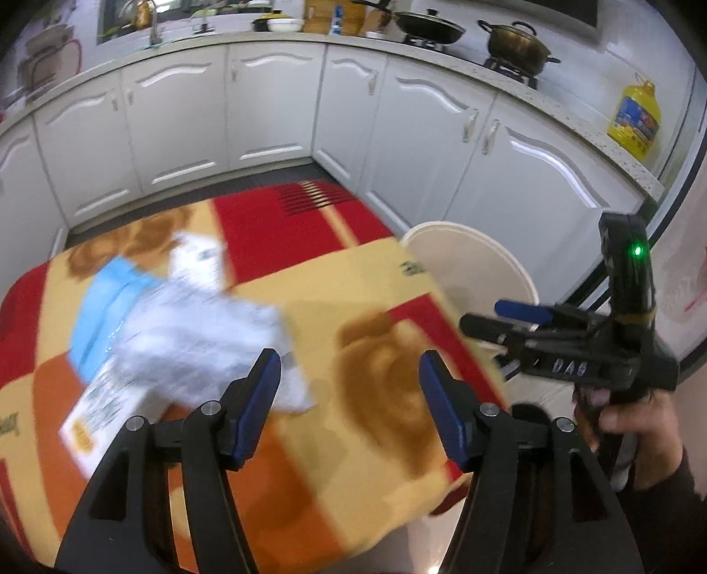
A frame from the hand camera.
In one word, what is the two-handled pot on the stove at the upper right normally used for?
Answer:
Cooking
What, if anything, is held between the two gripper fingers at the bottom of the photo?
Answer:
Nothing
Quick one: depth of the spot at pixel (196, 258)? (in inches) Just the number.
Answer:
8.7
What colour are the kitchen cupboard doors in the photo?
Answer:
White
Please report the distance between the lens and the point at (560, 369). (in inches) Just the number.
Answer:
4.9
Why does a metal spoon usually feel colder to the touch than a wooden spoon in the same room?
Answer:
Metal conducts heat away from your hand faster than wood does.
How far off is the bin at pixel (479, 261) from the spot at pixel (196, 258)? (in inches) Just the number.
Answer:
19.3
